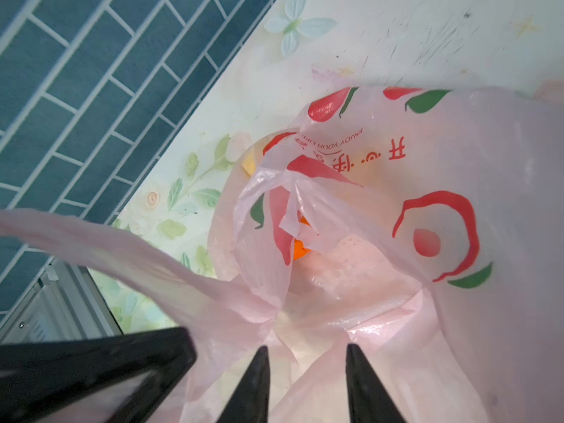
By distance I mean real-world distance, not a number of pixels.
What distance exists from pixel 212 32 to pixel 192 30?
3.4cm

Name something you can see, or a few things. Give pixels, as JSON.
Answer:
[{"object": "orange fruit", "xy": [301, 250]}]

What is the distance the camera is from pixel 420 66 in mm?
284

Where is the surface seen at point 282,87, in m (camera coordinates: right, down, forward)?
(0.004, -0.168, 0.356)

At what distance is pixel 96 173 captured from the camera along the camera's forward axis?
1.373ft

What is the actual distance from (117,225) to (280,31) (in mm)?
389

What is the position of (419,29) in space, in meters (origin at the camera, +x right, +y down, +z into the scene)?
(0.177, -0.218, 0.296)

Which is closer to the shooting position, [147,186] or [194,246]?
[194,246]

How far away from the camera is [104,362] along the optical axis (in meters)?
0.087

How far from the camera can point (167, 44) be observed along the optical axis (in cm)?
38.8

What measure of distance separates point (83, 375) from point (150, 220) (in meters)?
0.337

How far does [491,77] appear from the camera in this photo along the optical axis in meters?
0.250

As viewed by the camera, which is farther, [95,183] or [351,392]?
[95,183]

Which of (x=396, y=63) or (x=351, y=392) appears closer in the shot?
(x=351, y=392)

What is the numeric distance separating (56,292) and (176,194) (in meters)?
0.260

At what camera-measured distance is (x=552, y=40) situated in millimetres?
235

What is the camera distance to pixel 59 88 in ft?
1.100

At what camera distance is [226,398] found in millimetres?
257
